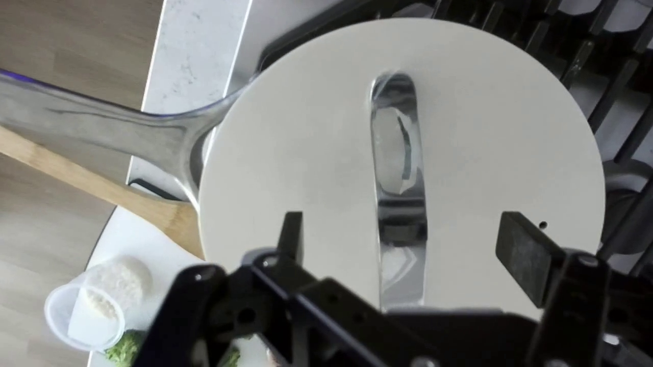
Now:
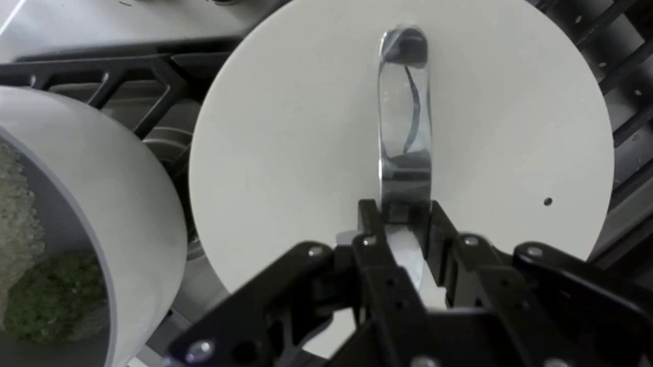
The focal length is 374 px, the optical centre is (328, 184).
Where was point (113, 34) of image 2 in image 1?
out of view
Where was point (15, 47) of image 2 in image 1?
[257, 43]
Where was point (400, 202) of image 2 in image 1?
moved
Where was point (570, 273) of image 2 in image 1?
on the gripper
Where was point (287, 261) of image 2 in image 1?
on the gripper
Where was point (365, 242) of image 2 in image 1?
on the gripper
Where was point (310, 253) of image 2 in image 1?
on the gripper
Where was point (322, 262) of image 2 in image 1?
on the gripper
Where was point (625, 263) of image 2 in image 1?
out of view
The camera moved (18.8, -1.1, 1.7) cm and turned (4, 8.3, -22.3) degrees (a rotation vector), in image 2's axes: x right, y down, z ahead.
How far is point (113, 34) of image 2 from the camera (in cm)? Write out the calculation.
Same point in image 1: out of view, so can't triangulate
Depth by eye: about 29.0 cm
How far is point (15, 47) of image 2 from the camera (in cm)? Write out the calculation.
Same point in image 1: (257, 43)
Lens distortion: small
With the camera's turn undone = (257, 43) rotated by (-4, -8.3, 22.3) degrees = (258, 42)
Shift in x = 258 - 15 = 243 px
Pixels from centre = 258 - 328 = -70 px
Depth = (focal length * move right - pixels from centre * move ahead) / shift = (374 * 18.8 - (-70) * 1.7) / 243 = (7031.2 - (-119)) / 243 = 7150.2 / 243 = 29.4 cm
